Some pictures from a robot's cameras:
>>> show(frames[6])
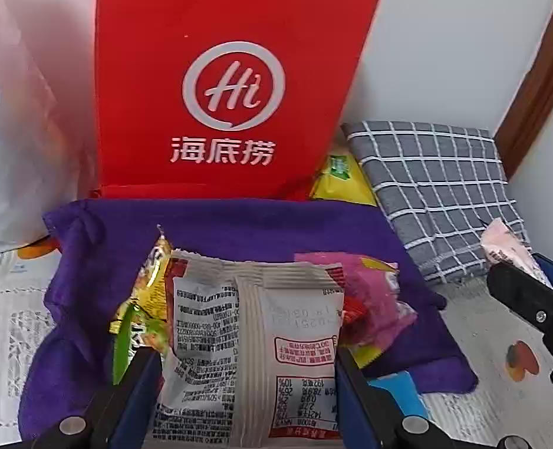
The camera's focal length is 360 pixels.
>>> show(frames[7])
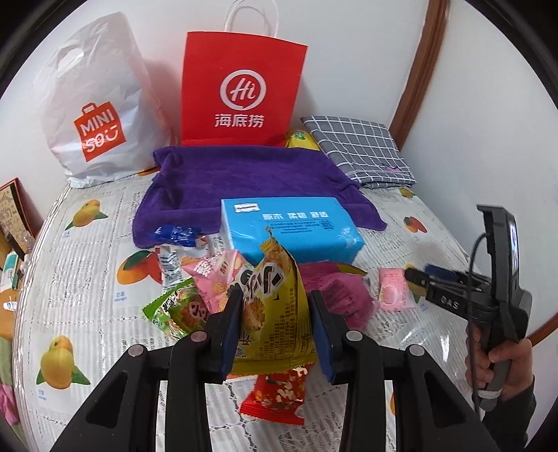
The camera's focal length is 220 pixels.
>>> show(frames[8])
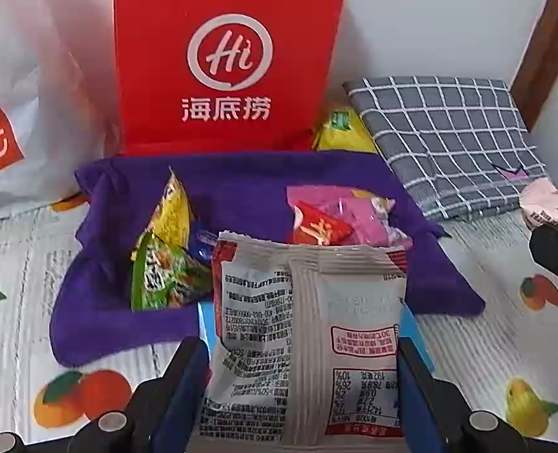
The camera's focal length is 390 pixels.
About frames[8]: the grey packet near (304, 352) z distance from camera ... 10.1 cm
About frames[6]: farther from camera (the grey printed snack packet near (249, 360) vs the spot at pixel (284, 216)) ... The spot at pixel (284, 216)
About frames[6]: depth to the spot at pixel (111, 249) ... 30.8 cm
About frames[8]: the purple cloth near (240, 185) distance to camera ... 44.4 cm
